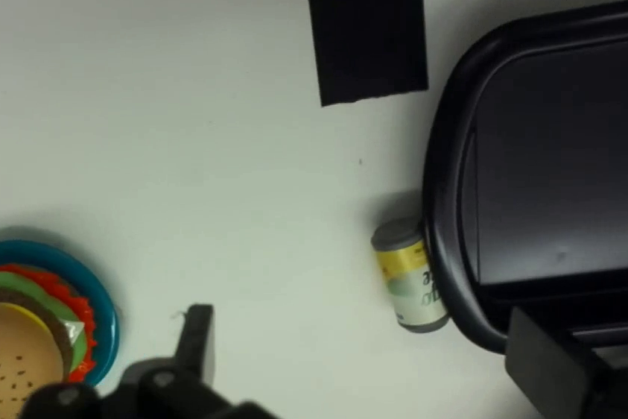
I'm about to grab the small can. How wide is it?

~0.9 inches

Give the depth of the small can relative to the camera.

~10.3 inches

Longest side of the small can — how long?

~2.3 inches

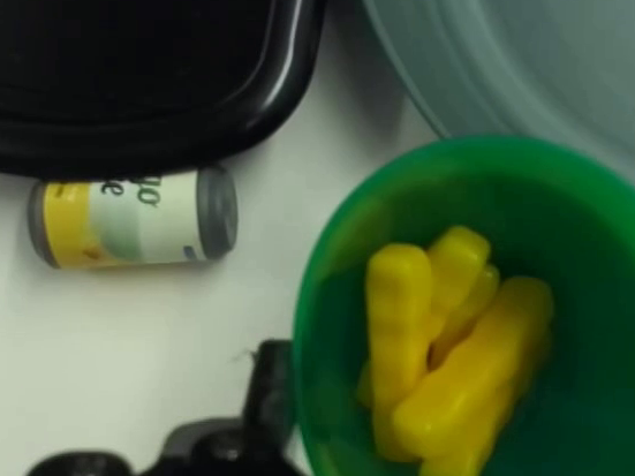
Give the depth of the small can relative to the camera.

~8.9 inches

